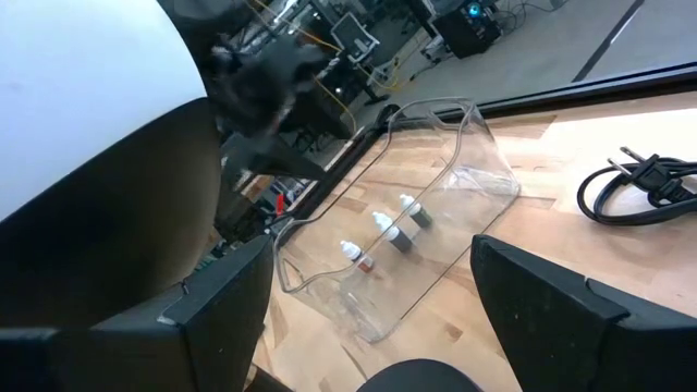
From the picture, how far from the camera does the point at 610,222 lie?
25.7cm

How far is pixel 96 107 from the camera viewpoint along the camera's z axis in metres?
0.102

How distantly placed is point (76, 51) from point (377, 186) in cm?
54.5

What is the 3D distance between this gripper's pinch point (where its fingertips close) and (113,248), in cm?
8.3

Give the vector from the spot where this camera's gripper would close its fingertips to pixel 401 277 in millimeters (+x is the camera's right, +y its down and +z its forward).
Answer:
(50, 74, 290)

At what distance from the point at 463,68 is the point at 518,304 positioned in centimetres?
361.6

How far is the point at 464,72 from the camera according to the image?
3232 mm

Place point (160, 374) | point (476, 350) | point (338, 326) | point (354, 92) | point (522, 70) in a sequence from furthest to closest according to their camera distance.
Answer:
point (354, 92), point (522, 70), point (338, 326), point (476, 350), point (160, 374)

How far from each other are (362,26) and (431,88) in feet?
5.546

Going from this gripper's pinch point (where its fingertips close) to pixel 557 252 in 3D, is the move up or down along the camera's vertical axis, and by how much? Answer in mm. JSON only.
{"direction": "down", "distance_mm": 27}

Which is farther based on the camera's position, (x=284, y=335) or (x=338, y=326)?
(x=284, y=335)

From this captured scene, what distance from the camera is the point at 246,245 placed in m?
0.096

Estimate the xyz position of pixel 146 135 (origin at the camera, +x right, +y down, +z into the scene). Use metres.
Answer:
(-0.063, -0.019, 0.111)

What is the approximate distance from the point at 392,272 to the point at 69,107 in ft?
1.198

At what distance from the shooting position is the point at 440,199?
450mm

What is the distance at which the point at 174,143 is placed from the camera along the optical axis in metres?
0.119

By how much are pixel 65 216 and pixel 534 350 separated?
126 millimetres

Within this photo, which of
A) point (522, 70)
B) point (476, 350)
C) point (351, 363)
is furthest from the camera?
point (522, 70)

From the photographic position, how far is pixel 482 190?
15.86 inches

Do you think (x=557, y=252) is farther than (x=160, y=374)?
Yes

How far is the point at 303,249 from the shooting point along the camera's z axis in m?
0.671

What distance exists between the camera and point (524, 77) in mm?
2336

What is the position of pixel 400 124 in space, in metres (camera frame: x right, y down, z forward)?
(0.108, -0.142, 0.723)

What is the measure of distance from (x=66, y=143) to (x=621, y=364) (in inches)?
5.37

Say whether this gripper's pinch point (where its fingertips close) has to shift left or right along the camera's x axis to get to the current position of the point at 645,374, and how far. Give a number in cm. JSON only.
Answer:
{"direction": "right", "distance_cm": 3.7}

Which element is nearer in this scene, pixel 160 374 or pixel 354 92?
pixel 160 374

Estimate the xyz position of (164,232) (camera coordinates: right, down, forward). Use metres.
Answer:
(-0.063, 0.013, 0.123)
